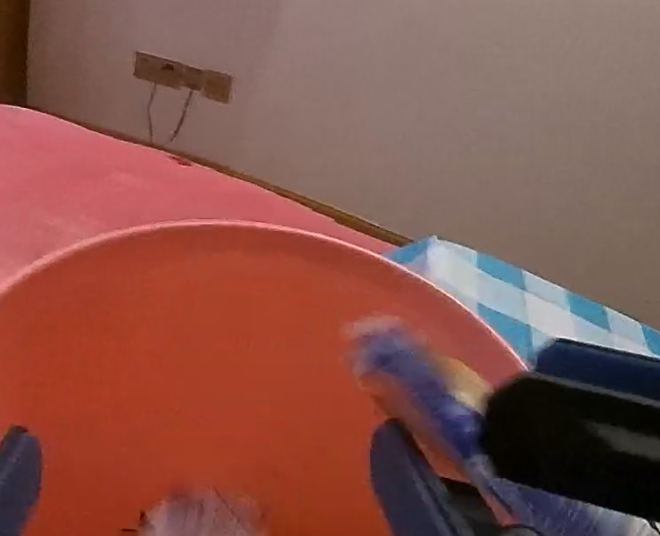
Prompt: Which sits closer to the camera, the spot at pixel <631, 228> or the spot at pixel <145, 172>, in this frame? Use a full sentence.
Response: Measured from the camera, the closer of the spot at pixel <631, 228> and the spot at pixel <145, 172> is the spot at pixel <145, 172>.

Prompt: Does the spot at pixel <493, 348> appear closer to the camera than the spot at pixel <9, 248> in this picture?
Response: Yes

Prompt: Where along the depth axis is the spot at pixel <244, 17>, counting from the camera? Use a full sentence.
Response: The spot at pixel <244, 17> is at a depth of 57.8 inches.

Prompt: Camera-to-spot at pixel <641, 268> range? Use a full sentence.
Response: The camera depth at the spot at pixel <641, 268> is 59.5 inches.

Prompt: How far is the spot at pixel <233, 340> from where the picture was taken? Use a full sentence.
Response: From where the picture was taken, the spot at pixel <233, 340> is about 9.7 inches away.

Prompt: Work out how far the spot at pixel <145, 172> is from the spot at pixel <631, 228>. Use a full sentence.
Response: distance from the spot at pixel <145, 172> to the spot at pixel <631, 228> is roughly 54.8 inches

